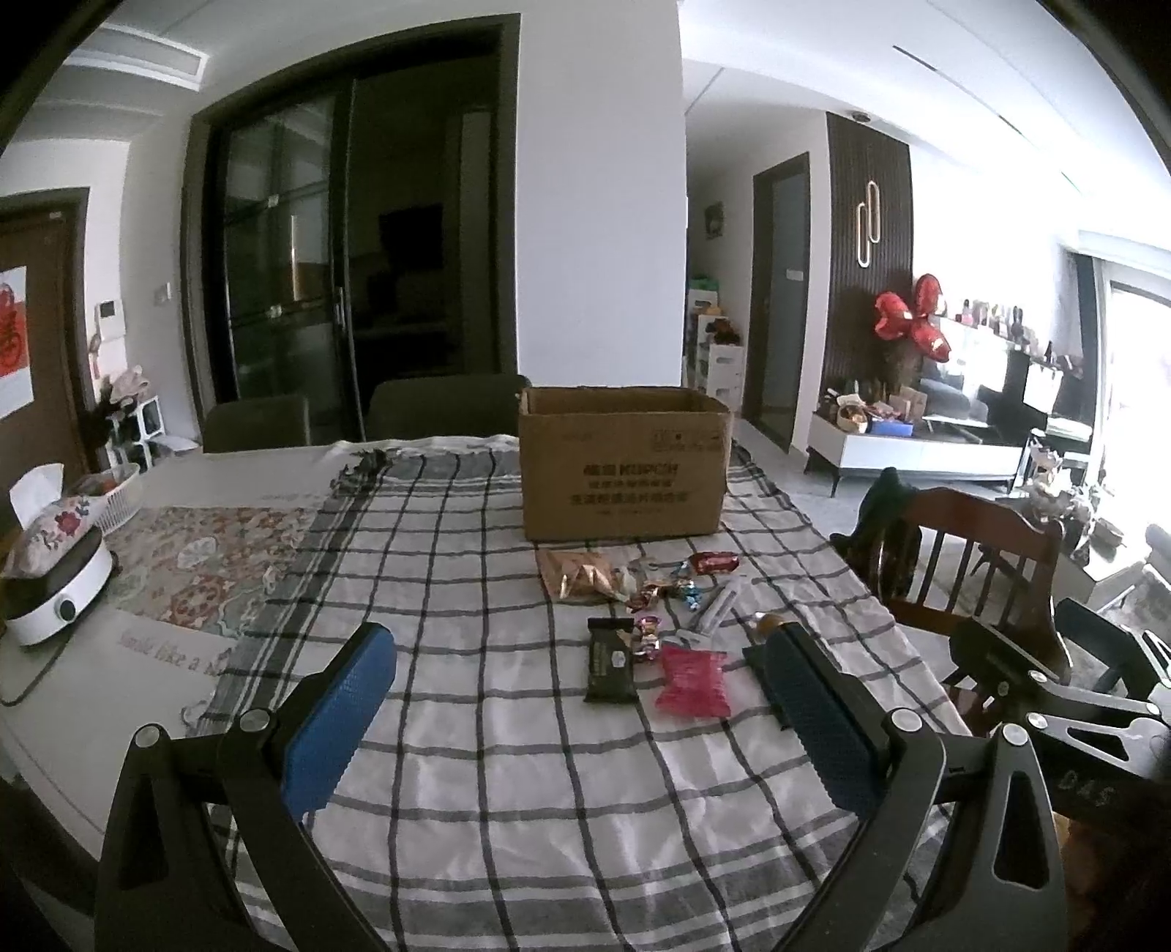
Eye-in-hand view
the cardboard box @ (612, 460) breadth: 226 mm
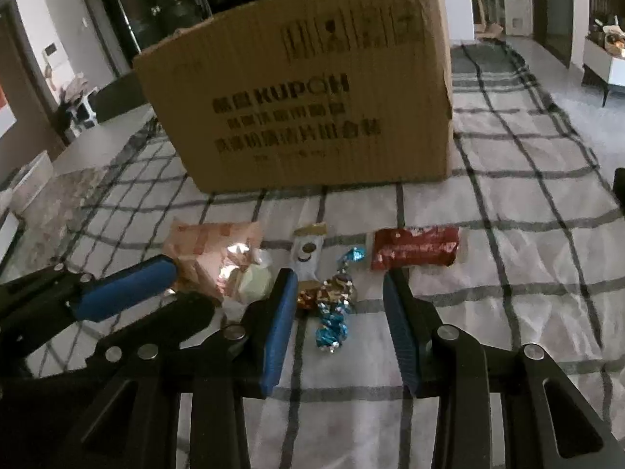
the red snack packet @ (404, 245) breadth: 22 mm
